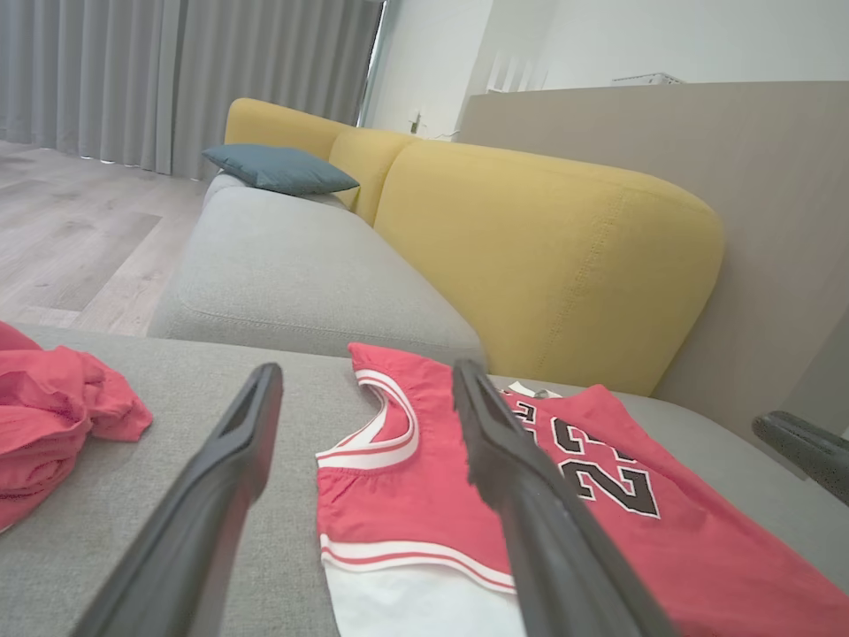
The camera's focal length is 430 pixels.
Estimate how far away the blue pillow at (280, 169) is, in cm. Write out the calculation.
Real span ≈ 62.7 cm
Opposite edges: (205, 157), (357, 182)
Span in the image = √((357 - 205)² + (182 - 157)²) = 154 px
Distance from the camera = focal length · real span / span in the image = 430 · 62.7 / 154 = 175.1 cm
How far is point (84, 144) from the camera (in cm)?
312.1
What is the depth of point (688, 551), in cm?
32.6
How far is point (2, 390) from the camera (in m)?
0.236
